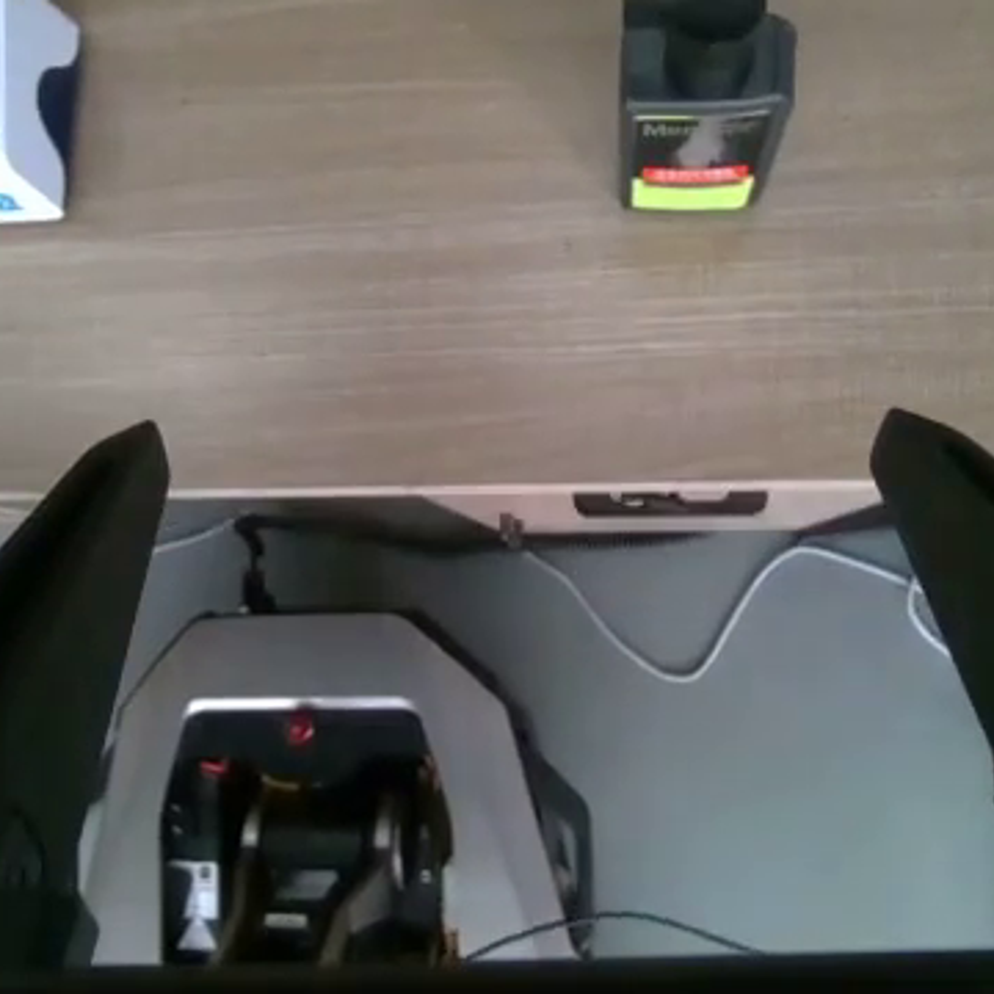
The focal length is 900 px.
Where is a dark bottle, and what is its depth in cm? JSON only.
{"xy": [694, 125], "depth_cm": 34.0}
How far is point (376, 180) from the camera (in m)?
0.46
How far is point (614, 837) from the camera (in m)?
1.05
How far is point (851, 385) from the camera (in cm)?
40.7
